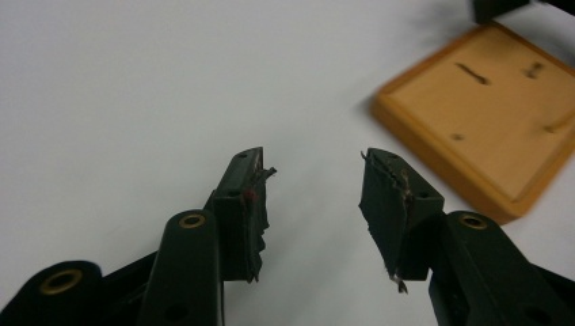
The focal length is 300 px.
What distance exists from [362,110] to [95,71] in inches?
7.91

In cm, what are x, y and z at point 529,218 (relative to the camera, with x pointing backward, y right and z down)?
(-18.8, 15.6, 3.5)

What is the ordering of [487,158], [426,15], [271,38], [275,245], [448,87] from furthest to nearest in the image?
[426,15] → [271,38] → [448,87] → [487,158] → [275,245]

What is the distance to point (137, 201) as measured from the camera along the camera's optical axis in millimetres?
170

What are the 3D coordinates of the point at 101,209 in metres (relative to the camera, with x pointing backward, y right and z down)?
(-0.166, -0.106, 0.026)

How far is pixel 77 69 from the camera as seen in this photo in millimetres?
216

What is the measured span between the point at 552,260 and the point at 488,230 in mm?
163

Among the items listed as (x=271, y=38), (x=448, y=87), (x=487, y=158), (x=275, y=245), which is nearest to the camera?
(x=275, y=245)

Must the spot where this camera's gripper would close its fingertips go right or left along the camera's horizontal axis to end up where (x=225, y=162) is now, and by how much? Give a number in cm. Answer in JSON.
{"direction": "left", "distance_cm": 4.9}

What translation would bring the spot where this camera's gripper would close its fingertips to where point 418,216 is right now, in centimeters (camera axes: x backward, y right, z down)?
(3.8, 2.3, 1.1)

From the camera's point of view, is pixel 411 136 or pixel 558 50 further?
pixel 558 50

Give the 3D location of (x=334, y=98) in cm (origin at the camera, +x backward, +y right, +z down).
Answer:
(-22.6, 3.6, -5.0)

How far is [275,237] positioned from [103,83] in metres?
0.17

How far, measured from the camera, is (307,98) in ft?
0.73

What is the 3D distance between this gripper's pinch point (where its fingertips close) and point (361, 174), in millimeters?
92

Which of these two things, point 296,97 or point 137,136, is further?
point 296,97

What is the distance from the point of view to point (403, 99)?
0.20 meters

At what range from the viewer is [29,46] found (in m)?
0.22

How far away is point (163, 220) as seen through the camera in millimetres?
167

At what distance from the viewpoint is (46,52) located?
221 millimetres

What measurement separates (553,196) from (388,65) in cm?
15.1

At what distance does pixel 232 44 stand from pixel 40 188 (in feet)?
0.55

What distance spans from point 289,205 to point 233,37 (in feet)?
0.52

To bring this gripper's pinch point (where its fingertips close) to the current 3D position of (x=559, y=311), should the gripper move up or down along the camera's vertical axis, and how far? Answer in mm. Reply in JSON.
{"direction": "down", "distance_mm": 22}

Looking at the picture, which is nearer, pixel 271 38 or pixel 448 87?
pixel 448 87

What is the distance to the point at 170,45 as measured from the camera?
238 millimetres

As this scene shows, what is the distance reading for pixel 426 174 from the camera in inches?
7.84
